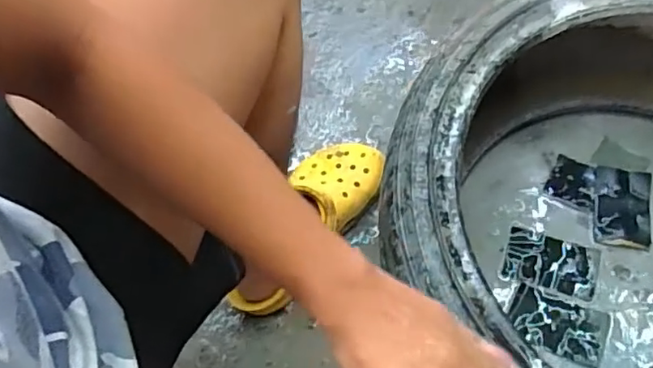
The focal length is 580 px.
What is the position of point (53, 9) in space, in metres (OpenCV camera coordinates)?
(-0.131, -0.085, 0.296)

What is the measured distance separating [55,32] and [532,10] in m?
0.487

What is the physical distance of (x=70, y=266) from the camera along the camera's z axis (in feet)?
1.293

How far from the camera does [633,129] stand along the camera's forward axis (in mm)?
776

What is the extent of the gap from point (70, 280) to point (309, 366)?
36.4 cm

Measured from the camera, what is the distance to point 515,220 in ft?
2.451

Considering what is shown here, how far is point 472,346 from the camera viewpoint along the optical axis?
1.339 feet

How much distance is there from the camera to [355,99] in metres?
0.851

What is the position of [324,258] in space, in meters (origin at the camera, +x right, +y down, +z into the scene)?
(0.001, 0.048, 0.374)

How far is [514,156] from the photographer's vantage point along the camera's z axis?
78.8 cm

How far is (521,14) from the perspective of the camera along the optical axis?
60.7 cm

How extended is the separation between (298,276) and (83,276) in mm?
142

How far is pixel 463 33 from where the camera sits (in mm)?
605

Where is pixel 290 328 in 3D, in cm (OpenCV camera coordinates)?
(-4.0, 17.5, 71.5)

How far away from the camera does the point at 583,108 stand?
794 mm

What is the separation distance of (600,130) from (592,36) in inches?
5.25

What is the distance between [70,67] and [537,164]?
2.093 ft
